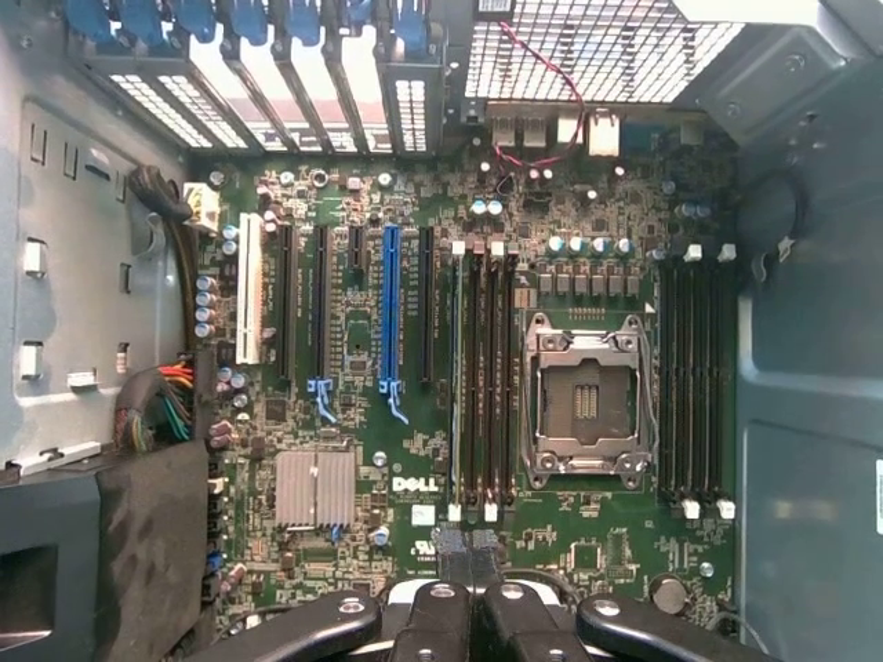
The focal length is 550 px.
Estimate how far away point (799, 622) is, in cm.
26.8
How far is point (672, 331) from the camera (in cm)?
32.2
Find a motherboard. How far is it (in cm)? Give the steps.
Location: (449, 338)
Edge pixels: (218, 376), (732, 374)
Span in pixels = √((732 - 218)² + (376 - 374)²) = 514 px
Actual span ≈ 30.3 cm
Distance = focal length · actual span / span in pixels = 550 · 30.3 / 514 = 32.4 cm
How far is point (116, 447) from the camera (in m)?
0.248
